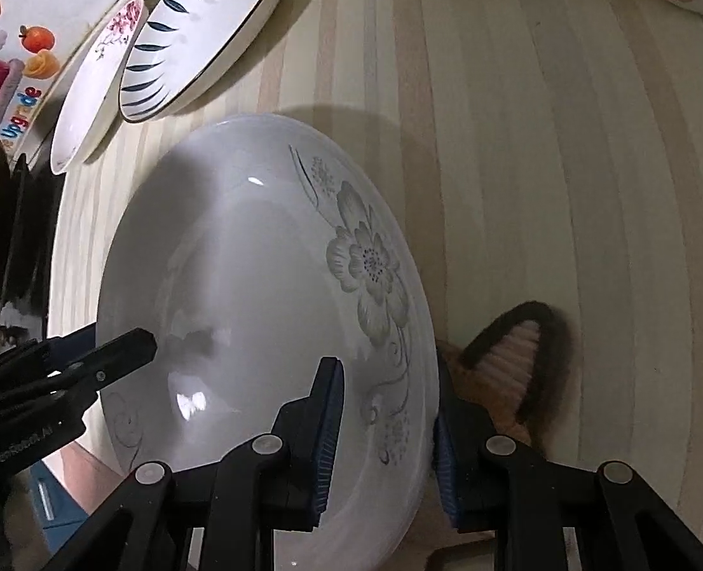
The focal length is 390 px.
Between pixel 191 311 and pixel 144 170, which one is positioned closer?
pixel 191 311

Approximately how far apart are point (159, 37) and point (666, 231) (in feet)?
1.321

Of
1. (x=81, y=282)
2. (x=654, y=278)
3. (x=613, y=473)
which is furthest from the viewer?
(x=81, y=282)

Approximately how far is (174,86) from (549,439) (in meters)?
0.337

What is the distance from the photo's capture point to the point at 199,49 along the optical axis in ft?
0.871

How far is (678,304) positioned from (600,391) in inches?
1.75

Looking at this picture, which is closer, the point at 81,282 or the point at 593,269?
the point at 593,269

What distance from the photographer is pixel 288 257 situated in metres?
0.172

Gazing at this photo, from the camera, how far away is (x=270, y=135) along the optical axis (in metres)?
0.148

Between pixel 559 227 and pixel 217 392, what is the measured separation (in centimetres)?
17.9

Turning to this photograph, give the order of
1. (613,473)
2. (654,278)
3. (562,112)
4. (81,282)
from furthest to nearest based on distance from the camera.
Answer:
(81,282) → (562,112) → (654,278) → (613,473)

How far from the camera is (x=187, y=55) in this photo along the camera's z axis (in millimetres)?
271

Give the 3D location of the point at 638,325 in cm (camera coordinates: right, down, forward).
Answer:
(10.4, 1.6, 11.6)

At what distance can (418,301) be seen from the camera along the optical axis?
10.2 cm

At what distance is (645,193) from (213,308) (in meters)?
0.206

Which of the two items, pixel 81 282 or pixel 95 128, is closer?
pixel 95 128

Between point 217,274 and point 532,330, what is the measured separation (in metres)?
0.151

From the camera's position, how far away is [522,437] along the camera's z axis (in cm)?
13.0

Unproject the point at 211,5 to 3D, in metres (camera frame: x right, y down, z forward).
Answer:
(-0.132, -0.244, 0.268)

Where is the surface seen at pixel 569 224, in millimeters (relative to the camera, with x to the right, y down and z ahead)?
(82, -23, 132)

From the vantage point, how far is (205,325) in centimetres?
20.0

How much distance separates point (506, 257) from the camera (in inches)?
5.69

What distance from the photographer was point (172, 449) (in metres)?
0.188
